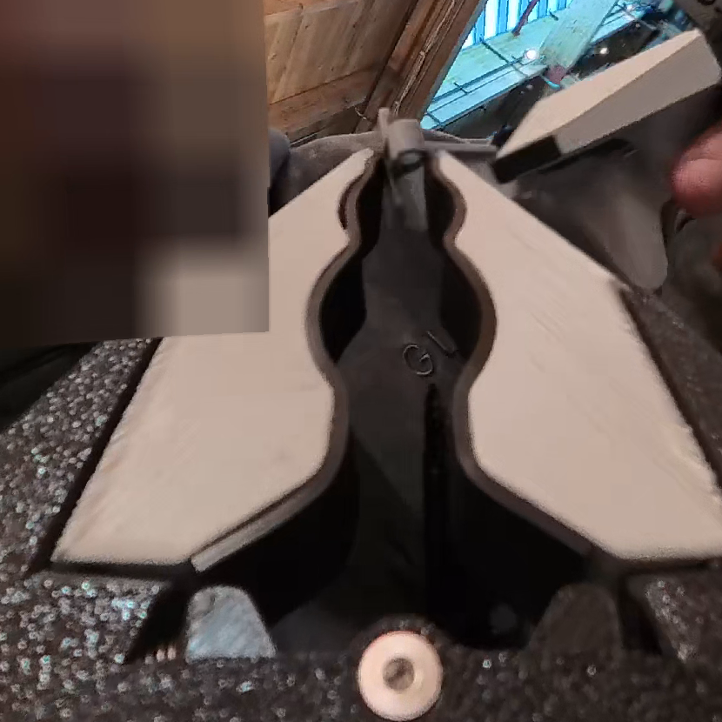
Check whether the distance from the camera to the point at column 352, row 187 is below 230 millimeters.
Yep

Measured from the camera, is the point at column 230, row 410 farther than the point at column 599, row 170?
Nope

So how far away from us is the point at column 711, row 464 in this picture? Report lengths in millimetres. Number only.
72

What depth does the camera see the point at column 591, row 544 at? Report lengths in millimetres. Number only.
67

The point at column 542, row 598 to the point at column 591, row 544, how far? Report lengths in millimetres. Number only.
11

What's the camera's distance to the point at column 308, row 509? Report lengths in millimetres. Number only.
73

